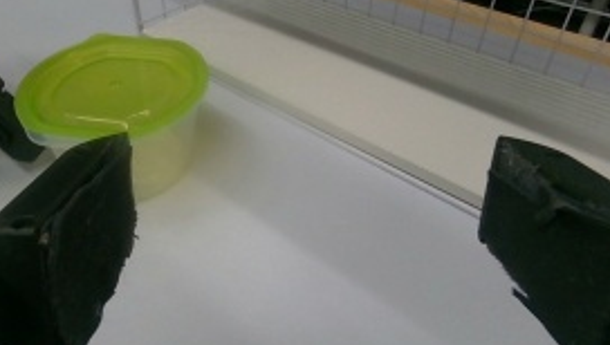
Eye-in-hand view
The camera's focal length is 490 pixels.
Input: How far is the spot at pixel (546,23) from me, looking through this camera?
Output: 46.3 cm
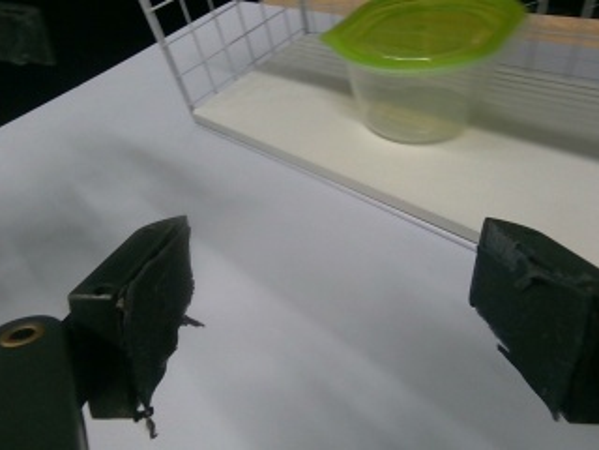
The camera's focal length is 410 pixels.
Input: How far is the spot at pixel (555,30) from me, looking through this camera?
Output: 32.2 cm
